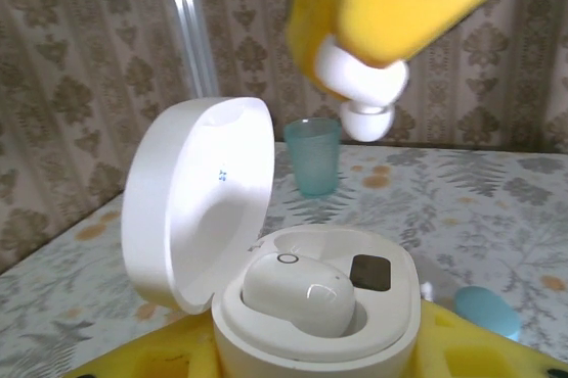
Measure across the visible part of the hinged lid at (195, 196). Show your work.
Real size ≈ 3.7 cm
Edges: (169, 304), (221, 97)
Size in pixels = sqrt((221 - 169)^2 + (304 - 97)^2) = 213 px
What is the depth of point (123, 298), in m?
0.42
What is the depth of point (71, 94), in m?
0.57
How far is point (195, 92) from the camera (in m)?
0.83
